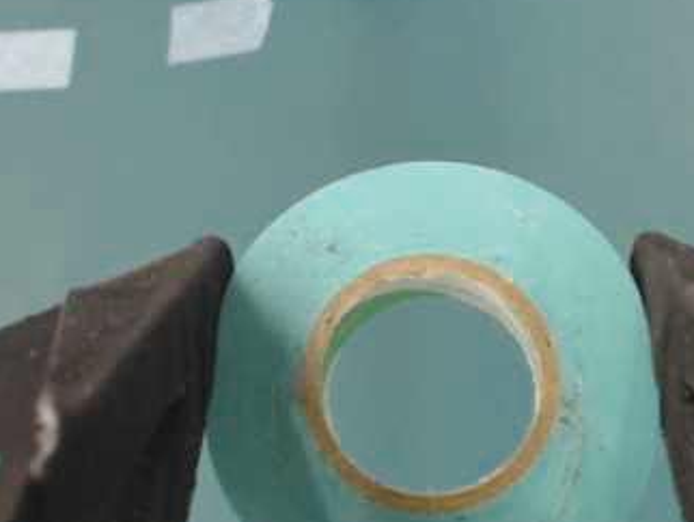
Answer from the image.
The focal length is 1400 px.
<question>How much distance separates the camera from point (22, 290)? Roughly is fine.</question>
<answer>34 centimeters.</answer>
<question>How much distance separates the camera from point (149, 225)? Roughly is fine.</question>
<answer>34 centimeters.</answer>
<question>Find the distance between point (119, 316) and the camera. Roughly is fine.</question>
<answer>12 centimeters.</answer>
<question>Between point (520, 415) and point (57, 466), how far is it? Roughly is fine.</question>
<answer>22 centimeters.</answer>
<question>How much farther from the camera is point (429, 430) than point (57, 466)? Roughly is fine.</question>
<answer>22 centimeters.</answer>
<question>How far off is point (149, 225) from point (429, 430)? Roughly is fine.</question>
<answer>9 centimeters.</answer>
